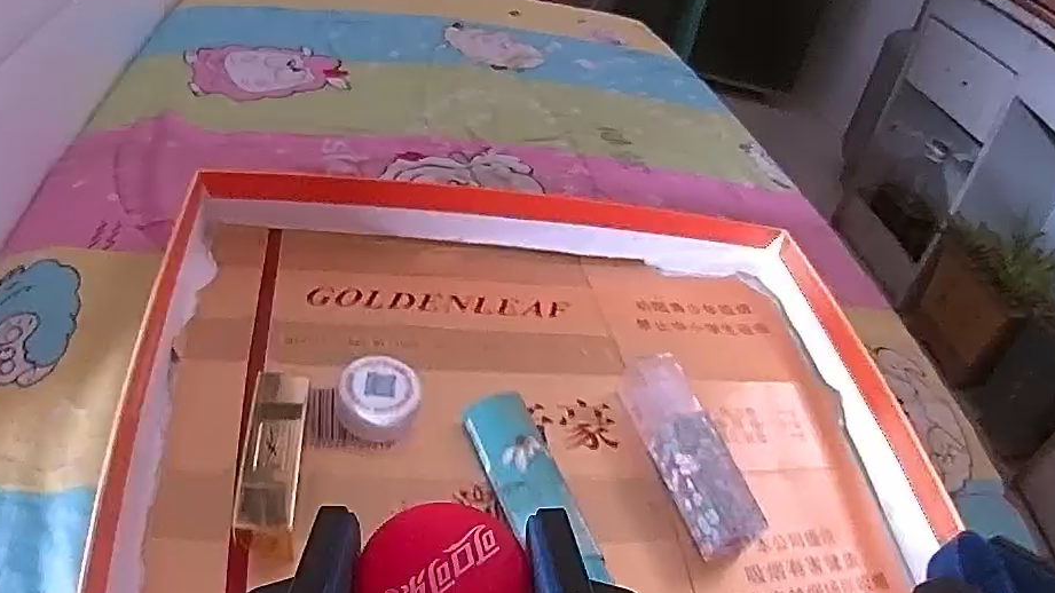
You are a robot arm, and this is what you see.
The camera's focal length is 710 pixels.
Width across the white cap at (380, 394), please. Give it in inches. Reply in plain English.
I'd put it at 1.1 in.
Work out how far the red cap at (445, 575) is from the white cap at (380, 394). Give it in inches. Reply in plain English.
They're about 5.3 in apart.
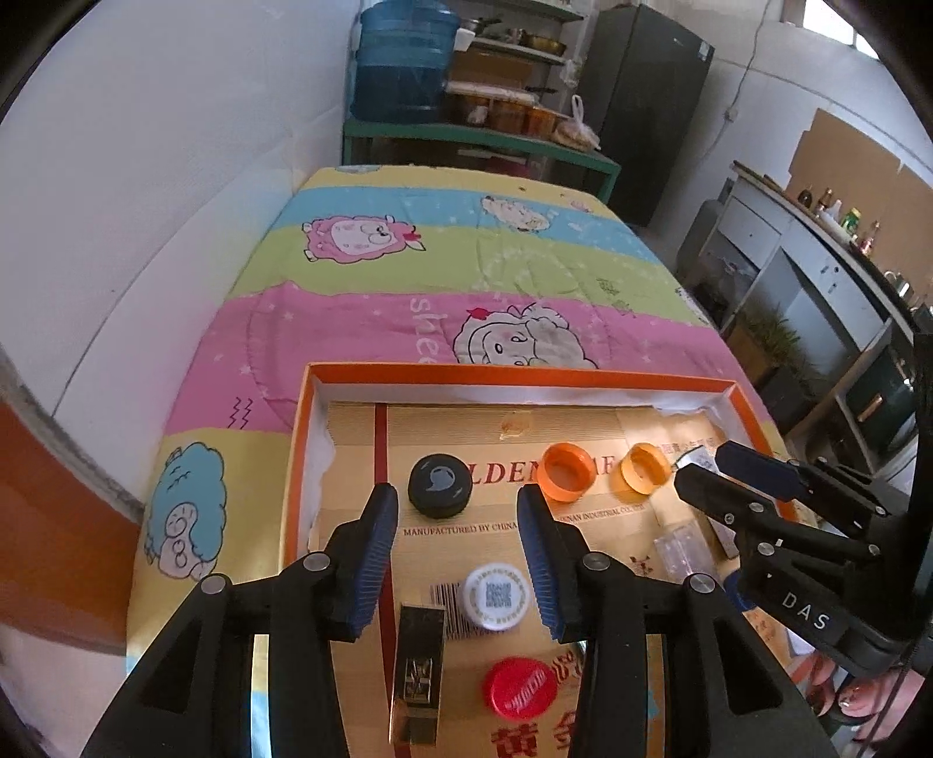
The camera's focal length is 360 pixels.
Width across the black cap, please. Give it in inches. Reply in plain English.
I'd put it at 1.1 in.
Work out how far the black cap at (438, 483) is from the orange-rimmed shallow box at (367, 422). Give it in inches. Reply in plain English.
They're about 2.1 in apart.
